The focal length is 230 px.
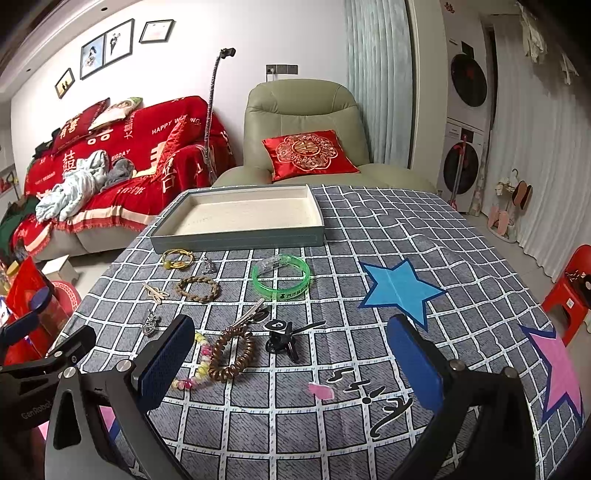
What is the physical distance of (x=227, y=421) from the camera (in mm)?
148

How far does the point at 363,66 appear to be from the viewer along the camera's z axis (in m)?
1.150

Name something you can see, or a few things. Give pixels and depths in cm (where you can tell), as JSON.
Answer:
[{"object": "braided brown bracelet", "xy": [198, 289]}, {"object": "brown coil band", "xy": [233, 355]}, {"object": "pastel bead bracelet", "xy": [201, 364]}, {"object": "green bangle", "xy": [281, 277]}, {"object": "black clip", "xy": [286, 338], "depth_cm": 22.2}, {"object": "grey tray", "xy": [236, 238], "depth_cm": 34.4}]

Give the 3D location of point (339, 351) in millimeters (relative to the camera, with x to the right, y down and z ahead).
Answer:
(49, 99, 207)

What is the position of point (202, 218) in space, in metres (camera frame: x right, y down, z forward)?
(-0.186, -0.072, 0.457)

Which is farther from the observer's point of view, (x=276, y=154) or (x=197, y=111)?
(x=197, y=111)

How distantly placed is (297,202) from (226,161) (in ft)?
3.944

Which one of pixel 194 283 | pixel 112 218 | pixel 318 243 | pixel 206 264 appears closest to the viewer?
pixel 194 283

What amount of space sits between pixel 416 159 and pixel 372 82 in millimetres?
596

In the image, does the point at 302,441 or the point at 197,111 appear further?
the point at 197,111

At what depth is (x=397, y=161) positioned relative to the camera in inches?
46.69

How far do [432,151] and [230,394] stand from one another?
1569mm

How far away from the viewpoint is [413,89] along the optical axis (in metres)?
0.920

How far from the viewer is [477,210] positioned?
1778 mm

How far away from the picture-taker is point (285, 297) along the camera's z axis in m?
0.268

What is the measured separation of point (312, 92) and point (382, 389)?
60.90 inches

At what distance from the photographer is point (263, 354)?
0.684 ft

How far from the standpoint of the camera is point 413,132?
107.5cm
